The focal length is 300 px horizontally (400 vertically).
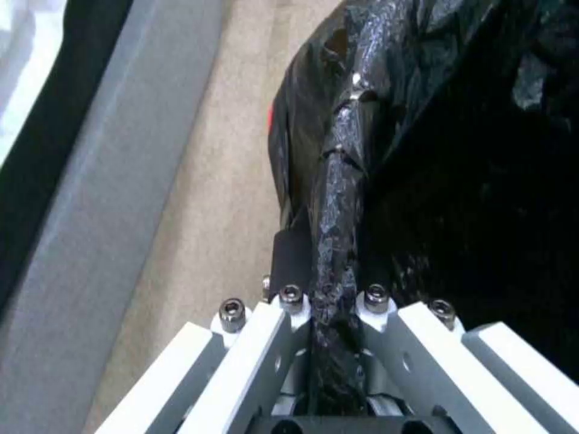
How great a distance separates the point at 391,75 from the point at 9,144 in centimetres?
32.2

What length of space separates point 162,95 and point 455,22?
18.64 inches

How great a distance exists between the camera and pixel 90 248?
0.390 m

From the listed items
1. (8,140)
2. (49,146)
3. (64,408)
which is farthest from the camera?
(64,408)

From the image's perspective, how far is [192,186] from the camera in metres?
0.546

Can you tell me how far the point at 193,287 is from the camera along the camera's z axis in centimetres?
47.5

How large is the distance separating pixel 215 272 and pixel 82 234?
183 mm

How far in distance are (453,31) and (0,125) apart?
0.346 meters

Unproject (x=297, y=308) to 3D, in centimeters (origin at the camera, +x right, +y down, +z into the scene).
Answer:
(0.2, 2.3, 9.9)

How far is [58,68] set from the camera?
1.074 feet

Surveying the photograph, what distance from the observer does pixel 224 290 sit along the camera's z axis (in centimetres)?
46.1

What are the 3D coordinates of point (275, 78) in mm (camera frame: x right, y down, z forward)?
(-32, -215, 601)

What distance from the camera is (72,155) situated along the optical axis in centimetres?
35.7

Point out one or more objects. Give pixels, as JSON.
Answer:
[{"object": "bin", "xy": [459, 156]}]

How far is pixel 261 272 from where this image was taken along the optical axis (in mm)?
458

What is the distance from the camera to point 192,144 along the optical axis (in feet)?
1.907

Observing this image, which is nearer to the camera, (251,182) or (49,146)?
(49,146)

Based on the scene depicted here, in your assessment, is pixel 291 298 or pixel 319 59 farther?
pixel 319 59
